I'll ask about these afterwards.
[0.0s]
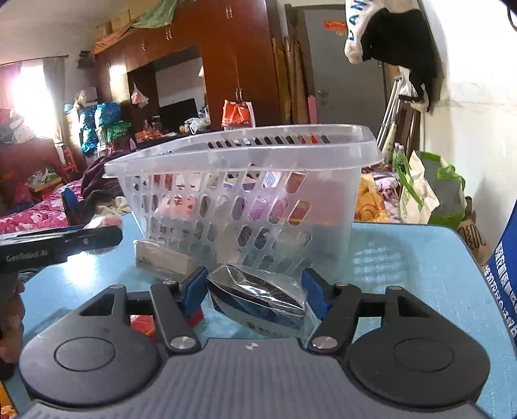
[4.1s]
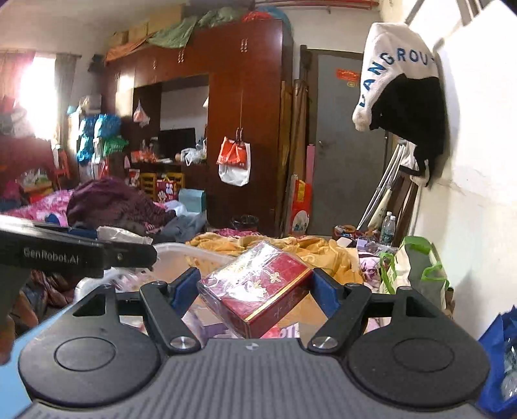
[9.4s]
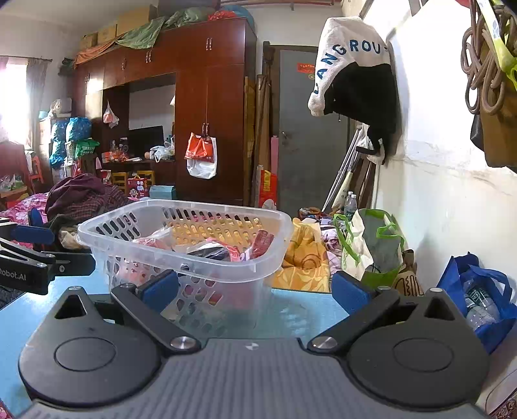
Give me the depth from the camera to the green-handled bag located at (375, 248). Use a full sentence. The distance from the camera to the green-handled bag located at (375, 248) is 65.9 cm.
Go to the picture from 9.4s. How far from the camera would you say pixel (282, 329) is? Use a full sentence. In camera coordinates, pixel (282, 329) has a depth of 29.4 cm.
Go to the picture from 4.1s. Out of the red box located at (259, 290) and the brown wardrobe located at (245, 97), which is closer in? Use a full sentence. Of the two, the red box located at (259, 290) and the brown wardrobe located at (245, 97), the one nearest the camera is the red box.
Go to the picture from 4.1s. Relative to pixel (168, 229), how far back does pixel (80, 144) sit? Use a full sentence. Compared with pixel (168, 229), pixel (80, 144) is farther from the lens by 119.9 cm.
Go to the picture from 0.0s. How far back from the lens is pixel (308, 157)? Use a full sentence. From the lens, pixel (308, 157) is about 14.1 cm away.
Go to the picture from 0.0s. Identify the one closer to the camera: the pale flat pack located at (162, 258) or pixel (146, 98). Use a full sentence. Out of the pale flat pack located at (162, 258) and pixel (146, 98), closest to the camera is the pale flat pack located at (162, 258).
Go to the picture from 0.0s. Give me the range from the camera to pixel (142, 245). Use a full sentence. The distance from the camera to pixel (142, 245) comes out to 24.8 cm.
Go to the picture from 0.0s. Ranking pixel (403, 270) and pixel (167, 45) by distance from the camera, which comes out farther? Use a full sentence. Of pixel (403, 270) and pixel (167, 45), the more remote from the camera is pixel (167, 45).
